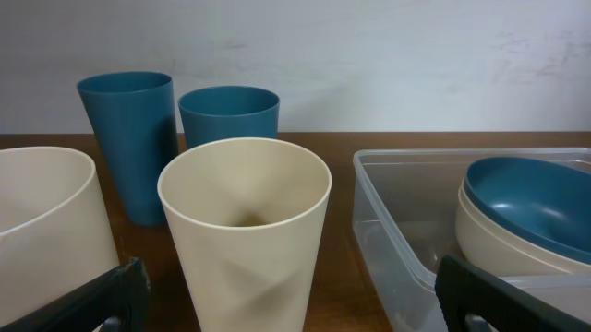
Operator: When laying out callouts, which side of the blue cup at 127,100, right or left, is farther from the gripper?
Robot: left
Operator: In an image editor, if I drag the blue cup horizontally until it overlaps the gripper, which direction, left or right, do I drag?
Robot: right
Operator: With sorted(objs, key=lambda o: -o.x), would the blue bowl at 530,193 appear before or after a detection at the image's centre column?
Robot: before
